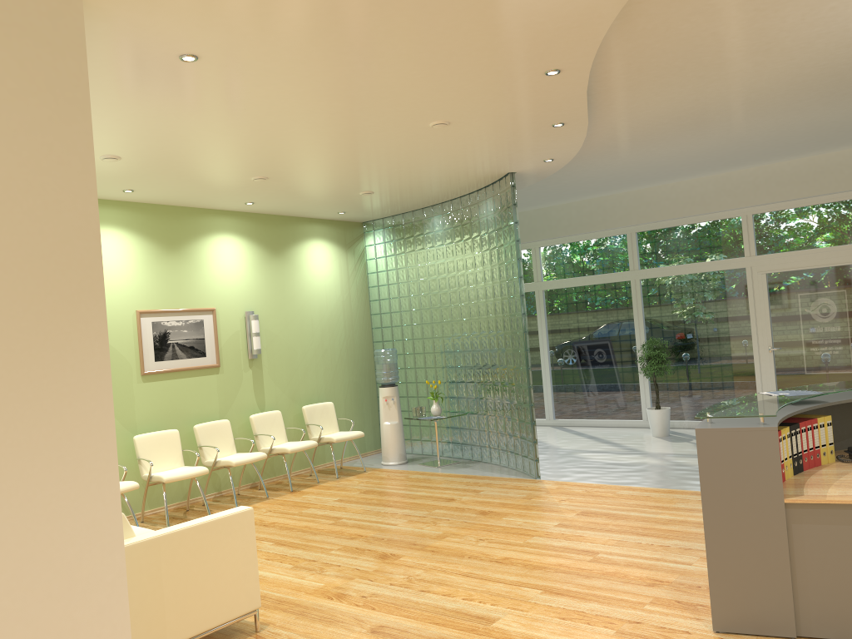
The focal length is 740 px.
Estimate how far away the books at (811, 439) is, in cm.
453.6
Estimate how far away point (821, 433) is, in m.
4.522
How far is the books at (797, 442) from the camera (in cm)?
445.9
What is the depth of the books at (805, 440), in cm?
450.0
